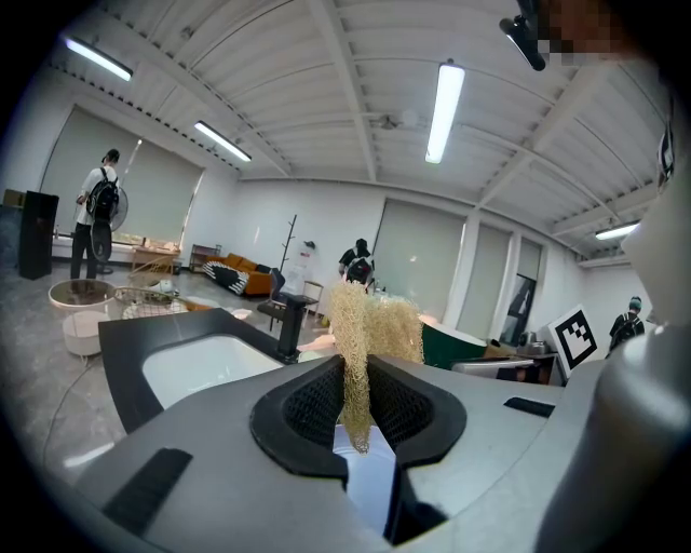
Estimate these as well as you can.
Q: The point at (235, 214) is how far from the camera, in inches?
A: 141.8in
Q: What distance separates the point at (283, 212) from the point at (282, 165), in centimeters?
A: 98.3cm
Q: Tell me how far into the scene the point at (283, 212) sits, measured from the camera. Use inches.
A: 128.7in
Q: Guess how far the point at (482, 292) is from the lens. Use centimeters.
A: 249.4cm
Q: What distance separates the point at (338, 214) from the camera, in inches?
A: 119.5in
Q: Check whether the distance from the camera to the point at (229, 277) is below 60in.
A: No
